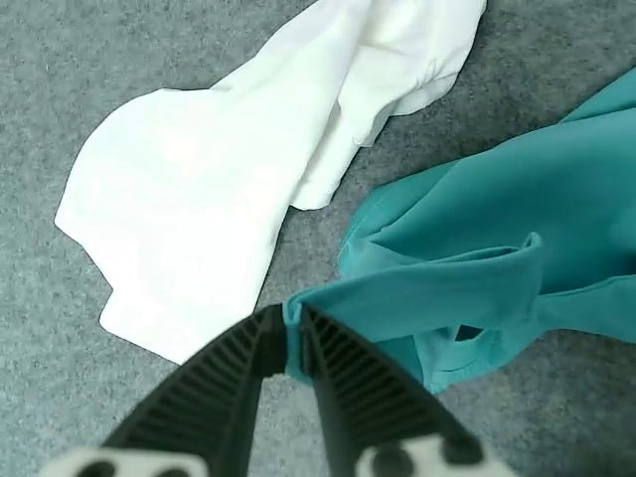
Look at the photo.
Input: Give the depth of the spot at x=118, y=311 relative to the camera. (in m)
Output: 0.296m
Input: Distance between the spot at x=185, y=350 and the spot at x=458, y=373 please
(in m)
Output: 0.167m
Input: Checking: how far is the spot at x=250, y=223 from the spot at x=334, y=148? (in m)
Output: 0.066m
